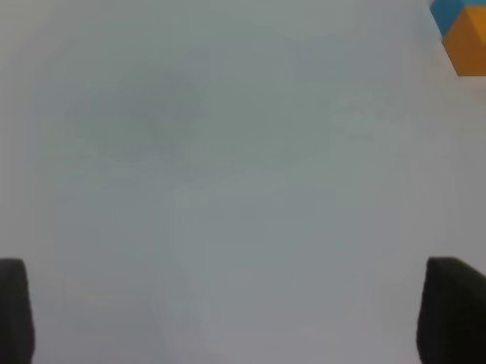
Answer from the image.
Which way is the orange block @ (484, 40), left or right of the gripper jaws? right
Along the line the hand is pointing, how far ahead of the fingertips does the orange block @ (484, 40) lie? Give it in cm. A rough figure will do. 33 cm
